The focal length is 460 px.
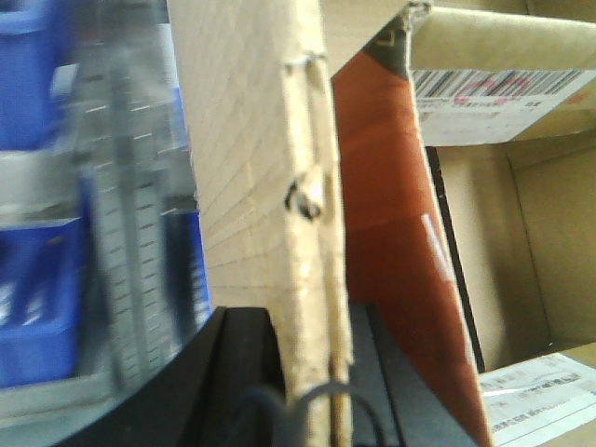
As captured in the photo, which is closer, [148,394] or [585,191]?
[148,394]

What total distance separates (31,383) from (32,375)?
0.91 inches

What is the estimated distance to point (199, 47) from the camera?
0.18 m

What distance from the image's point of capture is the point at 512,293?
1.087ft

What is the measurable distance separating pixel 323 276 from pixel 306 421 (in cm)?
2.4

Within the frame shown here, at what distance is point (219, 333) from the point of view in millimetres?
94

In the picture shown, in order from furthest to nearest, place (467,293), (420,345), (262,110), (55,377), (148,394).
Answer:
1. (55,377)
2. (467,293)
3. (420,345)
4. (262,110)
5. (148,394)

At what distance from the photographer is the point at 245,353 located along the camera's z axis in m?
0.09

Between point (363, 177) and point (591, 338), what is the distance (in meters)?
0.25

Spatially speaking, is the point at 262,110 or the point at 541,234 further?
the point at 541,234

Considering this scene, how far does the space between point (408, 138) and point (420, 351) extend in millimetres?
62

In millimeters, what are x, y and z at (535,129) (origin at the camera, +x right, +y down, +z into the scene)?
(153, -46, 285)

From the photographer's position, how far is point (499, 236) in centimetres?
33.7

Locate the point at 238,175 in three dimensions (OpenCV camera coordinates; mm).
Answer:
(-14, -8, 130)

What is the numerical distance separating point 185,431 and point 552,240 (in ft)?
1.10

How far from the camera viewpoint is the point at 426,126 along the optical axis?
0.26 meters

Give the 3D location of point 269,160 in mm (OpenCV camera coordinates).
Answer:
(-4, -9, 100)

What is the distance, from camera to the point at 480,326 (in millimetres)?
313

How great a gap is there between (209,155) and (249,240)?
73mm

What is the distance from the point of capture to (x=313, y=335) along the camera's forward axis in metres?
0.08

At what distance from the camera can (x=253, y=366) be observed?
0.08 m

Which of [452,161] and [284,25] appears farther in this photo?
[452,161]

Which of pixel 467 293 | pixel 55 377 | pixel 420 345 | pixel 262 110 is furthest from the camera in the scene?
pixel 55 377
